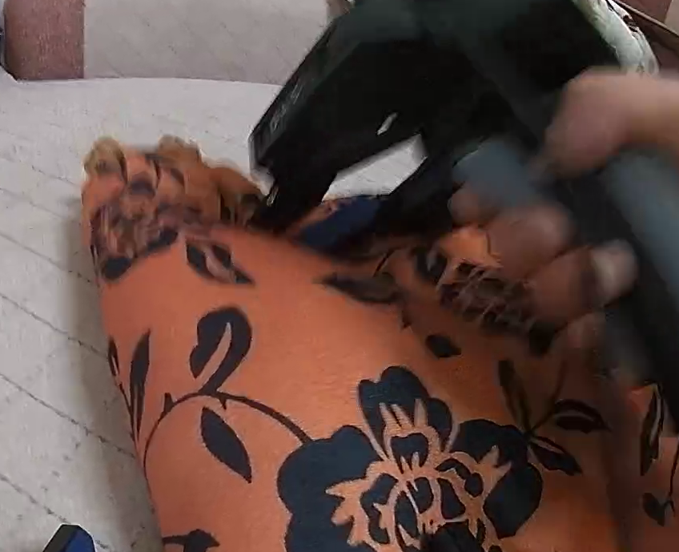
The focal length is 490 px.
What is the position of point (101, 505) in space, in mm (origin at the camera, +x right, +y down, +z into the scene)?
(-68, 64, 118)

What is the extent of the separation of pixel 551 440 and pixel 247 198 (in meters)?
0.140

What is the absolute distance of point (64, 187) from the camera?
0.248 metres

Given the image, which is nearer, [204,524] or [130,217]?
[204,524]

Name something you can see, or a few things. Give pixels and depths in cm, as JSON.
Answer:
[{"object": "pink bolster", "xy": [165, 9], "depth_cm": 47.4}, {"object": "orange floral garment", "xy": [341, 425], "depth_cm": 10.0}]

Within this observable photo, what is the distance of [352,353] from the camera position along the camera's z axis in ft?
0.375

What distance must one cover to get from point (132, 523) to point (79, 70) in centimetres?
50.4

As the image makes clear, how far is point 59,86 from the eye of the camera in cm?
39.5

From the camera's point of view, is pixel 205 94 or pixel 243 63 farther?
pixel 243 63

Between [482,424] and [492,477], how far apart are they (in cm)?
1.4

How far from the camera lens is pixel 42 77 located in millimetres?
440

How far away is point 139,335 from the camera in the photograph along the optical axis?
0.119 meters

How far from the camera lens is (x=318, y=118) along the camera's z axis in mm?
117

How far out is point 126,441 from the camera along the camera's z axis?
0.138 m

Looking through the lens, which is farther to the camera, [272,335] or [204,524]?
[272,335]

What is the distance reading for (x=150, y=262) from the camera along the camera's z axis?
134 millimetres

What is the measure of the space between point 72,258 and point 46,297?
0.029 metres

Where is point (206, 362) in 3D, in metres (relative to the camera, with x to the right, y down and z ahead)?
(-0.030, 0.019, 0.107)
